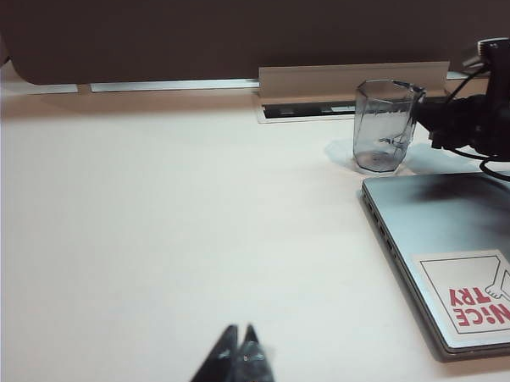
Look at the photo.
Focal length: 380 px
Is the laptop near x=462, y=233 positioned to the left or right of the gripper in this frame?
Right, I think.

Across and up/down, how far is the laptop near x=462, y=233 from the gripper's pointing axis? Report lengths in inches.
The gripper should go 8 inches right and 6 inches down.

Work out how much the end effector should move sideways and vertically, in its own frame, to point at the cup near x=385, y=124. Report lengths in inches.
The in-plane displacement from the gripper axis to the cup near x=385, y=124 amounts to 5 inches right and 3 inches down.

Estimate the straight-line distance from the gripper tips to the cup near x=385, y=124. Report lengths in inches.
16 inches.

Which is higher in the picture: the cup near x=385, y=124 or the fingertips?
The cup near x=385, y=124 is higher in the picture.

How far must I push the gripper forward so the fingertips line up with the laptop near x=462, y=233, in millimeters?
260 millimeters forward.

